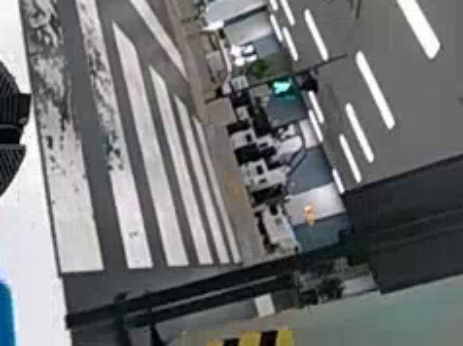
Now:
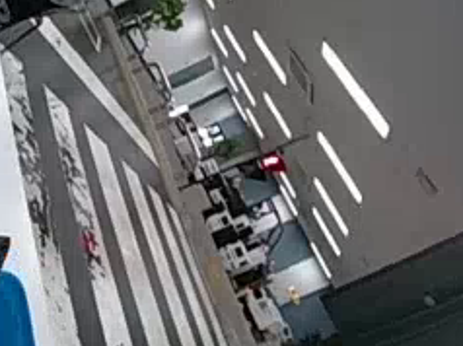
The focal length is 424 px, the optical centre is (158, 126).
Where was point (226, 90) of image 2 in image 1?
[264, 8]
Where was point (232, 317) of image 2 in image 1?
[246, 228]
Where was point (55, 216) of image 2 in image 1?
[76, 104]
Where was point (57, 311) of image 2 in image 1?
[73, 192]
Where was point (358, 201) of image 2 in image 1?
[390, 126]
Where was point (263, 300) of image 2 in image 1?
[278, 217]
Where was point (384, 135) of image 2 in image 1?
[432, 54]
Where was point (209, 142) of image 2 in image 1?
[241, 62]
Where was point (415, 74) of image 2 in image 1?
out of view
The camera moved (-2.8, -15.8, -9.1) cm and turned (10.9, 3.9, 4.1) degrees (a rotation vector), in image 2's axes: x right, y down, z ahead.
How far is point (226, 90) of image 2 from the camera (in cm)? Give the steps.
Match in image 1: (264, 8)
Lens distortion: small
With the camera's turn undone = (264, 8) rotated by (-10.9, -3.9, -4.1) degrees = (225, 87)
Parallax in y = 87 − 90 = -3 px, too small to triangulate
Depth ≈ 859.3 cm
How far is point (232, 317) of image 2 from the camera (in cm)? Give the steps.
Match in image 1: (246, 228)
Lens distortion: small
With the camera's turn undone = (246, 228) rotated by (-10.9, -3.9, -4.1) degrees = (231, 310)
Parallax in y = 310 − 317 = -7 px, too small to triangulate
Depth ≈ 688.2 cm
